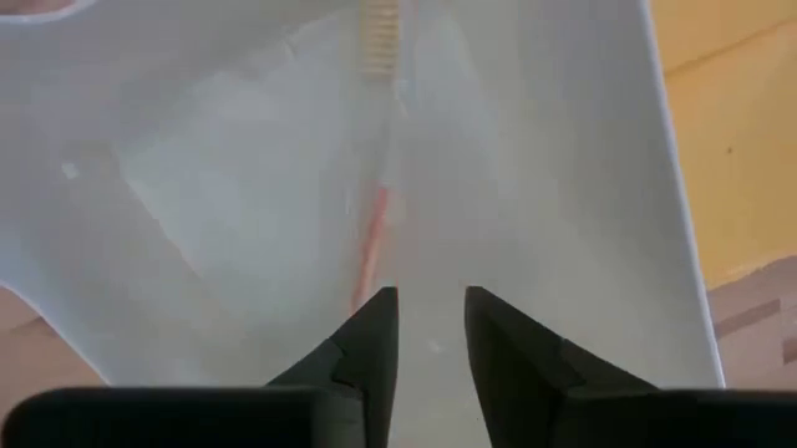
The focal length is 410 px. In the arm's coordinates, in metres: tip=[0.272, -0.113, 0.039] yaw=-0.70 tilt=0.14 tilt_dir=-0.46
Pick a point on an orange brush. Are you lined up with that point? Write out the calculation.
Orange brush: at (371, 243)
Spot straight below the gripper: (408, 234)
Gap right in the image ≈ -0.015 m
Gap up in the image ≈ -0.002 m
Image right, in the arm's axes = (cos(yaw), sin(yaw)) = (cos(-0.70), sin(-0.70)) = (0.765, -0.644)
Image up, in the arm's axes = (-sin(yaw), cos(yaw)) = (0.644, 0.765)
Move = gap right * image right + gap up * image up = -0.015 * (0.765, -0.644) + (-0.002) * (0.644, 0.765) = (-0.013, 0.008) m
Target = tip + move = (0.272, -0.113) + (-0.013, 0.008) = (0.259, -0.105) m
Length of the move = sqrt((-0.013)^2 + 0.008^2) = 0.015 m
Lined up (within 0.02 m)? 0.015 < 0.02, so yes
